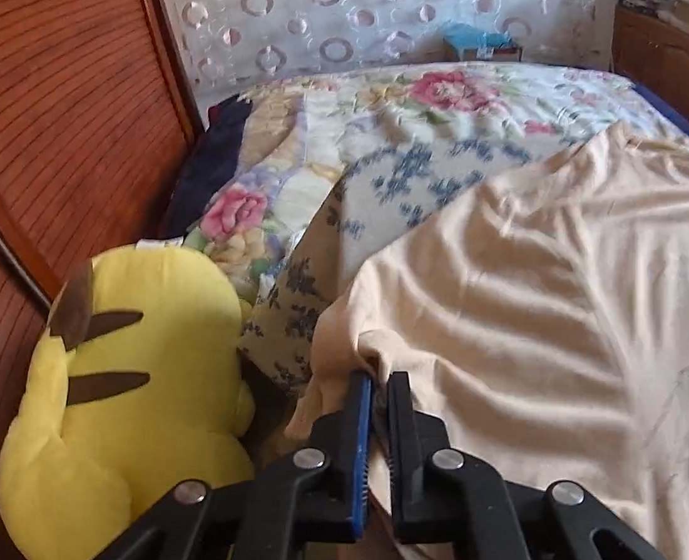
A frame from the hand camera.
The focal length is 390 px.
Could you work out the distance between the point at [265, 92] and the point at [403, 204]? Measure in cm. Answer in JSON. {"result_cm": 101.3}
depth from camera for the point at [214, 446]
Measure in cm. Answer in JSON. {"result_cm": 29.3}
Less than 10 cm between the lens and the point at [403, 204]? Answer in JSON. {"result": false}
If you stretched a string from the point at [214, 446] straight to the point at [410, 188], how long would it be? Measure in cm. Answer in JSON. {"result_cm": 25.7}
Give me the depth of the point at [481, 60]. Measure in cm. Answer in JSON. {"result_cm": 145.9}
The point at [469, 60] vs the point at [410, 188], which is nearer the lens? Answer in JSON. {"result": "point at [410, 188]"}
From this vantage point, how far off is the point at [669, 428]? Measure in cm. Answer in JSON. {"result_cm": 10.5}
